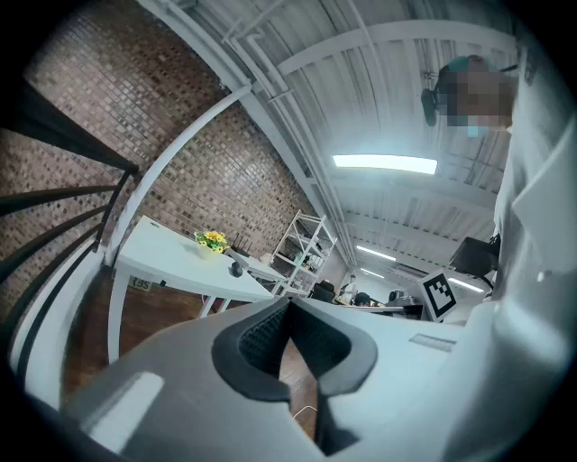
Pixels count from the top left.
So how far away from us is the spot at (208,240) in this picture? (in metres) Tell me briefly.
That's 0.70 m.
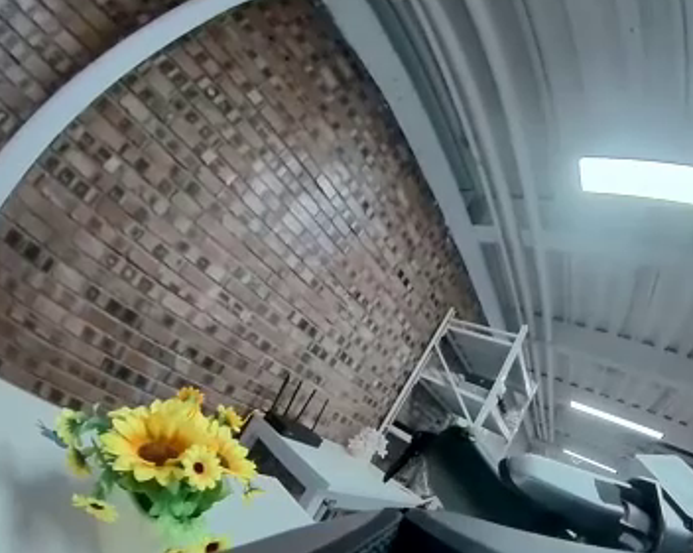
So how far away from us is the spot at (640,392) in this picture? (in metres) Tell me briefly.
That's 2.55 m.
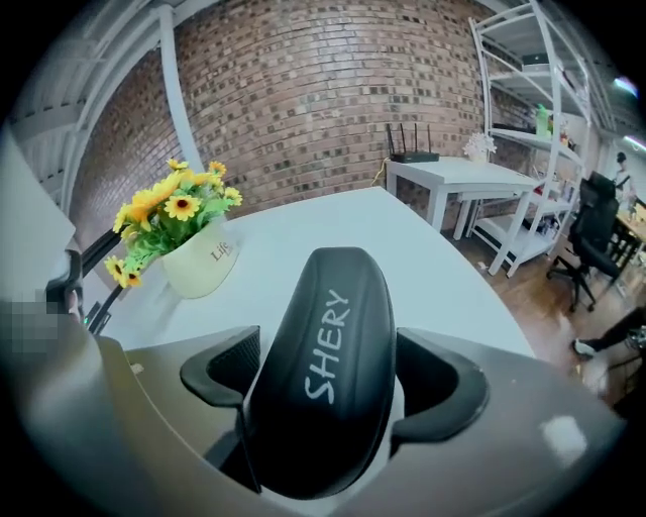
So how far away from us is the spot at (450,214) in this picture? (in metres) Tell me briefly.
That's 1.07 m.
